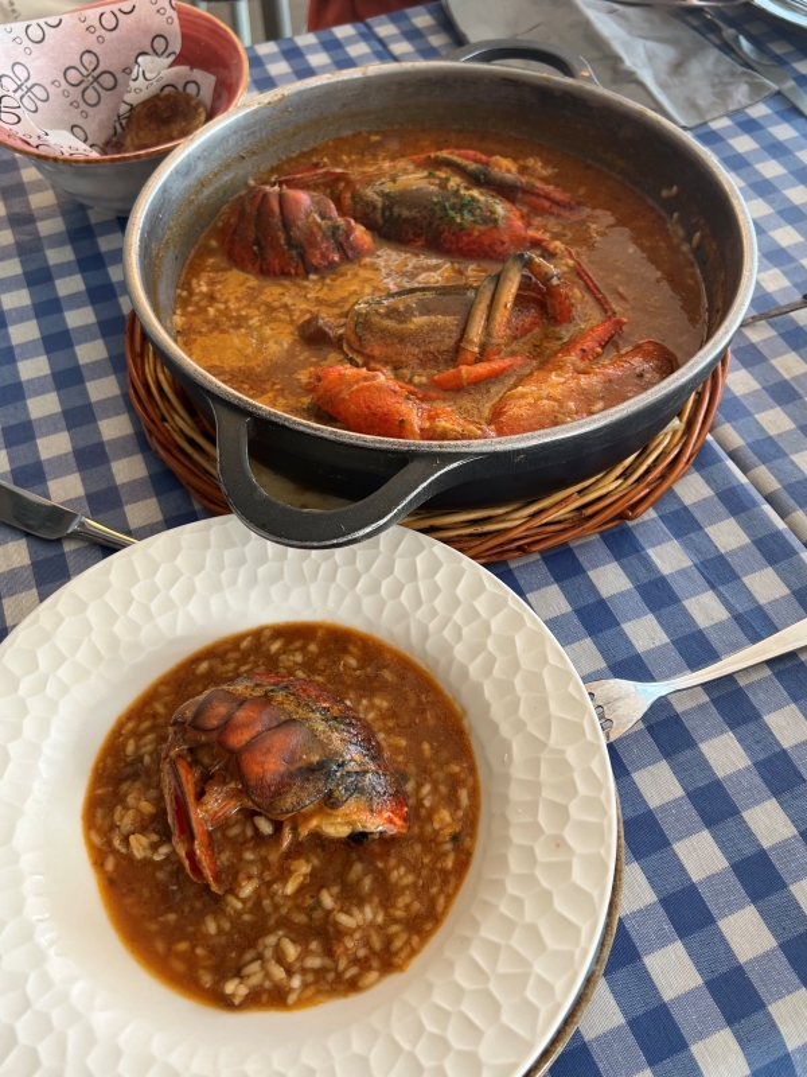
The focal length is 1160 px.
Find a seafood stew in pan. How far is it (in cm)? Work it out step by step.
Pixel: (440, 287)
Edge pixels: (178, 287), (702, 291)
Span in the image = sqrt((702 - 178)**2 + (291 - 287)**2) = 524 px
True span ~ 32.8 cm
Distance from the camera = focal length * true span / span in the image = 1160 * 32.8 / 524 = 72.6 cm
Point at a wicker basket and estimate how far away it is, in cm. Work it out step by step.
Pixel: (449, 528)
Edge pixels: (147, 431), (663, 492)
Span in the image = sqrt((663 - 147)**2 + (492 - 431)**2) = 520 px
True span ~ 28.6 cm
Distance from the camera = focal length * true span / span in the image = 1160 * 28.6 / 520 = 63.8 cm
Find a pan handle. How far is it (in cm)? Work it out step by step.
Pixel: (316, 518)
Edge pixels: (219, 478), (451, 483)
Span in the image = sqrt((451 - 219)**2 + (483 - 478)**2) = 232 px
True span ~ 10.5 cm
Distance from the camera = focal length * true span / span in the image = 1160 * 10.5 / 232 = 52.5 cm
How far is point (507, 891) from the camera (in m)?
0.49
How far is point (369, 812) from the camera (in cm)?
50.8
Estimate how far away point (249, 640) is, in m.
0.57
